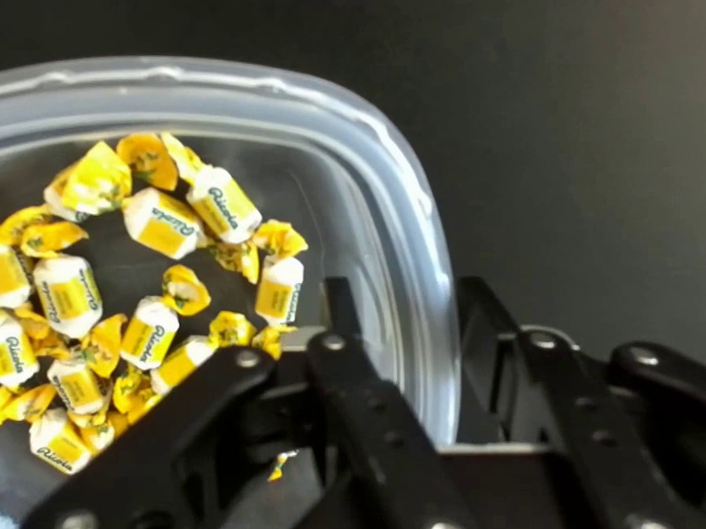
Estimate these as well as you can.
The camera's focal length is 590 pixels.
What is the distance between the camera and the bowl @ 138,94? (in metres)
0.127 metres
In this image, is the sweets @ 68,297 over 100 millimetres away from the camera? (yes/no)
yes
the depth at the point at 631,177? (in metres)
0.201 metres
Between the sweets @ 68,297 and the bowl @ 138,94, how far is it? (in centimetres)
8.4 centimetres
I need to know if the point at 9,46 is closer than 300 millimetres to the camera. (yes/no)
yes
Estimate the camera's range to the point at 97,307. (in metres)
0.188 metres
